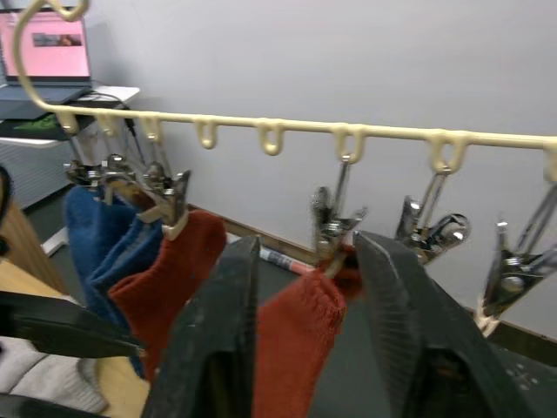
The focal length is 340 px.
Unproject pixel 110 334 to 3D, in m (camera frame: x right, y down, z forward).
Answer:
(-0.083, 0.063, 0.165)

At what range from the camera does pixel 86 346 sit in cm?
16.4

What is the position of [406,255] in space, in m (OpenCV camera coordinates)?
(0.030, 0.011, 0.079)

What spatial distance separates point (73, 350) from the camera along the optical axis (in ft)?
0.54

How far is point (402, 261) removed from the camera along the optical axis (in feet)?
0.25

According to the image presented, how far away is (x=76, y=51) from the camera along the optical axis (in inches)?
39.93

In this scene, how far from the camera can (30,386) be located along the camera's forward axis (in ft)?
1.03

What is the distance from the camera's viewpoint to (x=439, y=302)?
68mm

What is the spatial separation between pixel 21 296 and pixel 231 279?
0.474ft

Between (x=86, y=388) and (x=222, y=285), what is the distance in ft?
1.11

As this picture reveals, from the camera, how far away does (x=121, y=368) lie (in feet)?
1.10

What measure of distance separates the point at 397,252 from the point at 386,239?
1.1 centimetres

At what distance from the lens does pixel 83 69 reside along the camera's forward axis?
1.03 m

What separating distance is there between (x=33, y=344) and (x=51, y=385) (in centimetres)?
20.7

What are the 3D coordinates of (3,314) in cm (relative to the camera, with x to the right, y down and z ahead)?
(-12.4, 4.9, 15.1)

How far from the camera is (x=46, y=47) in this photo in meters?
1.02

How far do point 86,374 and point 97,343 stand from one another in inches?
8.47
